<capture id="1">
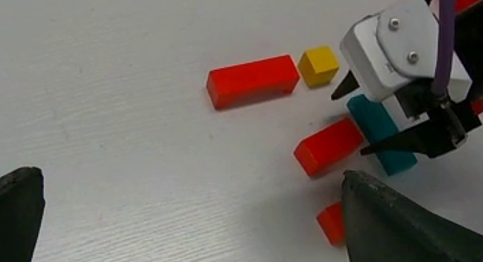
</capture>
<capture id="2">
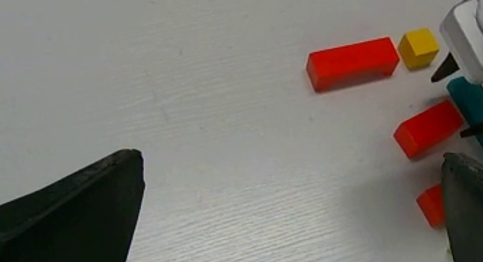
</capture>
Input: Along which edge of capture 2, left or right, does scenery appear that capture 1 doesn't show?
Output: left
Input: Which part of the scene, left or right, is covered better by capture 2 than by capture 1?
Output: left
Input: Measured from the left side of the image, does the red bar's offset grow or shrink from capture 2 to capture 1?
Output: shrink
